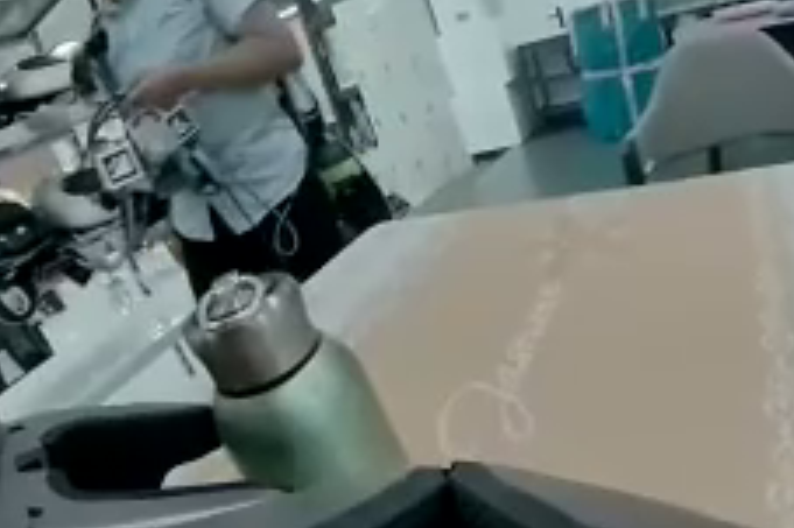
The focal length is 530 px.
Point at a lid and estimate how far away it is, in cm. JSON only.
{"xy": [257, 333], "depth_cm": 19.8}
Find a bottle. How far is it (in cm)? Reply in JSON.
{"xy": [302, 421], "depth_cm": 20.5}
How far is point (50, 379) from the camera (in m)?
1.531
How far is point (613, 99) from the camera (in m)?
3.239
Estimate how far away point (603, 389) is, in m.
0.279
